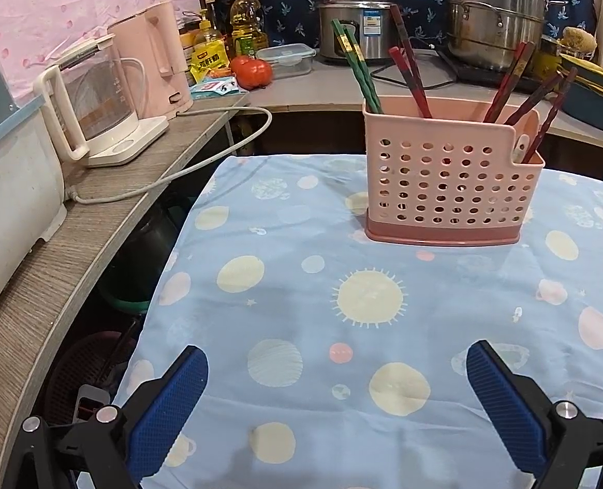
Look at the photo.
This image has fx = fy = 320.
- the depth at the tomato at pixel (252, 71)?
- about 68.0 centimetres
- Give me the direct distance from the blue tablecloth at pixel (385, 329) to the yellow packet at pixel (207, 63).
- about 80.0 centimetres
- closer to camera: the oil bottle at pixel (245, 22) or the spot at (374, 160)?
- the spot at (374, 160)
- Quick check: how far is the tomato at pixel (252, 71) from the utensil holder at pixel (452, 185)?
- about 60.4 centimetres
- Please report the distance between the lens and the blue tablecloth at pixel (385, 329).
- about 26.2 centimetres
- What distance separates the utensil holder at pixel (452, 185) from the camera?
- about 27.3 centimetres
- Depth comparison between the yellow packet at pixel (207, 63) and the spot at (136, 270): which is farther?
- the yellow packet at pixel (207, 63)
